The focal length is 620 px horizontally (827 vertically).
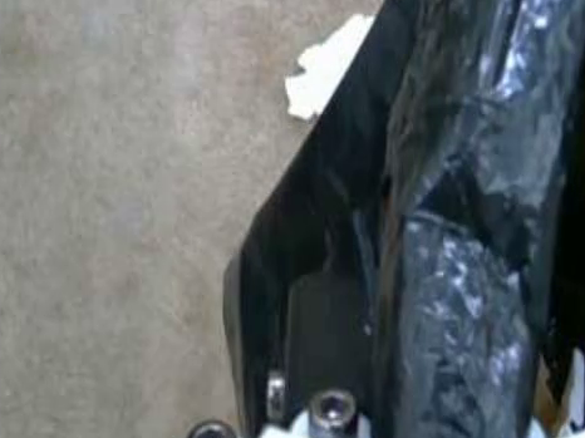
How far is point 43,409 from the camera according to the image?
0.471 m

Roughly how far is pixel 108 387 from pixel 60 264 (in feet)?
0.290

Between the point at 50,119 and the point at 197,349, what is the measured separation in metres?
0.203

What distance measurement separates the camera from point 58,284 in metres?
0.507

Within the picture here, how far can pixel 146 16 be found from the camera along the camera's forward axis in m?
0.611

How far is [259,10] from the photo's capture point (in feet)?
2.112

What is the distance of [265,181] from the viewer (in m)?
0.577

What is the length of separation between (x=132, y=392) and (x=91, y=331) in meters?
0.050

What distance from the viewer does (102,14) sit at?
601 millimetres

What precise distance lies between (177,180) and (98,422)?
0.174 meters

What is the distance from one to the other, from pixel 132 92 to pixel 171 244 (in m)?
0.120

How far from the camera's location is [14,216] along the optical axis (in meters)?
0.517

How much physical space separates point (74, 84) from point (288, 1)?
0.226 m

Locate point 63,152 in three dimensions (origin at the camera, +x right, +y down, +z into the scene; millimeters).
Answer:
(-199, -43, 546)

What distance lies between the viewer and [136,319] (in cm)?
51.0

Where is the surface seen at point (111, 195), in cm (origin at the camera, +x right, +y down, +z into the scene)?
(-15.7, -1.5, 54.2)

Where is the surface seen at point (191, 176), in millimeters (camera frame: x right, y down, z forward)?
(-92, -28, 565)

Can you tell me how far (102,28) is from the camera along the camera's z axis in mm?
596
